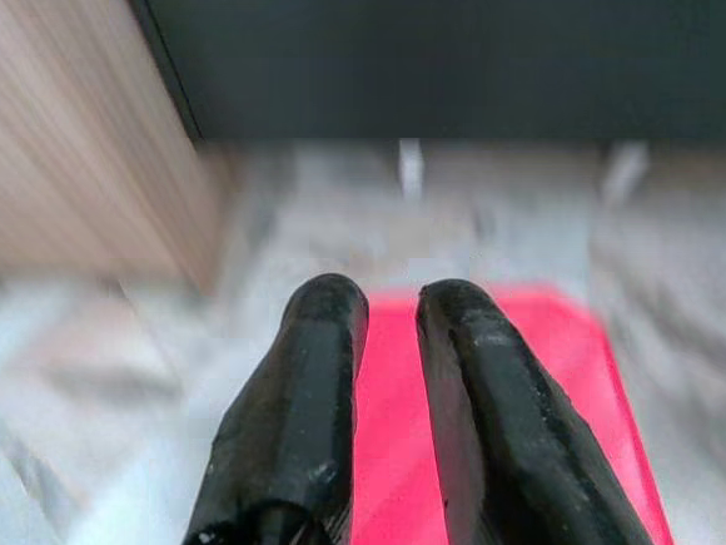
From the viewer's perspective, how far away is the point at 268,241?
952mm

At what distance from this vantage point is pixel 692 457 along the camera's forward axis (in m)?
0.762

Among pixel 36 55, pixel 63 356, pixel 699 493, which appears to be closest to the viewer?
pixel 36 55

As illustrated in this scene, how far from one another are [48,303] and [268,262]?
0.409 metres

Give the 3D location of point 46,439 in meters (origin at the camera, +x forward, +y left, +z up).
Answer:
(0.804, 0.511, -0.269)

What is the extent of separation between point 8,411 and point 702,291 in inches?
46.78

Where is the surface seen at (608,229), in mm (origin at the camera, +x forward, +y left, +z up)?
(936, -447, 78)

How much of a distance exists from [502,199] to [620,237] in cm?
21.8

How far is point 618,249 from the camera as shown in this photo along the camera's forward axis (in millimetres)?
917

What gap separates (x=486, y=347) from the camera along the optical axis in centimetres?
7.0

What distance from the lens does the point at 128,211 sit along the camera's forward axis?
71.7cm

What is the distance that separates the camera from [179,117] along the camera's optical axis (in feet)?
2.564

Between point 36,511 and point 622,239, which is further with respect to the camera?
point 622,239

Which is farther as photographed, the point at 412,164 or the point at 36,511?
the point at 412,164

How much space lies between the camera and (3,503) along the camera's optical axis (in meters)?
0.760

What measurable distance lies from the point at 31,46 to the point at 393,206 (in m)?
0.633

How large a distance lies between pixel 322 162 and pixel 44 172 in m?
0.521

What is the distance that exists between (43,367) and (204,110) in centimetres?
52.2

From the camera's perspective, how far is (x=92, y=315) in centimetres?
89.5

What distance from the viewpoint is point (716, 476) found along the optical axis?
74.9 centimetres

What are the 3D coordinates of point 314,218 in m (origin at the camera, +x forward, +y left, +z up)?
(0.969, 0.093, 0.103)

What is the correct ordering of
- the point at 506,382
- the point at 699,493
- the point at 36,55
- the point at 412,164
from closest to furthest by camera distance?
the point at 506,382
the point at 36,55
the point at 699,493
the point at 412,164
